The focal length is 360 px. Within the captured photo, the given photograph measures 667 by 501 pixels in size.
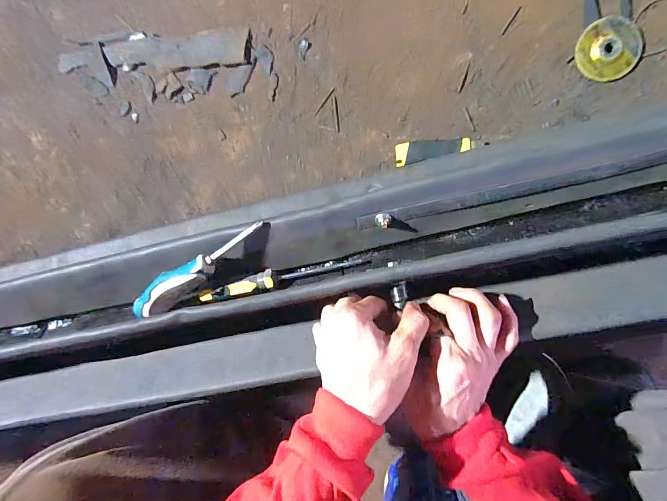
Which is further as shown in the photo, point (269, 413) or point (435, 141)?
point (435, 141)

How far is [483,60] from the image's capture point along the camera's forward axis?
0.60 metres

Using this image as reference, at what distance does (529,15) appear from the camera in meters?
0.58

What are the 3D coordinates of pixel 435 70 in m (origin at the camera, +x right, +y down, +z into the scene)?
(0.175, -0.309, 0.614)

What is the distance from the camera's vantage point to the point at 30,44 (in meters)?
0.70

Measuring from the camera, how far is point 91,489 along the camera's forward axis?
254 millimetres

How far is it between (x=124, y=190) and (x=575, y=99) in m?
0.83

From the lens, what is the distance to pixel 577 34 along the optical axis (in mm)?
570

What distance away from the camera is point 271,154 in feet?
2.18

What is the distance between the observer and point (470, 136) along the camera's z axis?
0.60 metres

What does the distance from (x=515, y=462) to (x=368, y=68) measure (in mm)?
606

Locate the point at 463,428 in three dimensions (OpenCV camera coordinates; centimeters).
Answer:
(10.6, 14.5, 29.1)

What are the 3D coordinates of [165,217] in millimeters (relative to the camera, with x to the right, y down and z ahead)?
(-328, -65, 699)

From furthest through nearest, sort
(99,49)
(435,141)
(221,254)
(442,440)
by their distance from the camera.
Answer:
(99,49) > (435,141) > (221,254) > (442,440)

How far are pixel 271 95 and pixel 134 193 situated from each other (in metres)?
0.33

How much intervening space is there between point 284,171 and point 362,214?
35.2cm

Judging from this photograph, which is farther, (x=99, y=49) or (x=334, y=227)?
(x=99, y=49)

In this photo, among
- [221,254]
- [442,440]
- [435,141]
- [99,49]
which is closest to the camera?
[442,440]

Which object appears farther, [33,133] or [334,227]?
[33,133]

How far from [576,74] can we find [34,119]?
998mm

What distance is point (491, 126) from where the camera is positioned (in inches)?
23.81

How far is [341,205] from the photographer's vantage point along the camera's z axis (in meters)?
0.35

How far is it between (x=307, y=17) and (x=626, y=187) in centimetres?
55.7
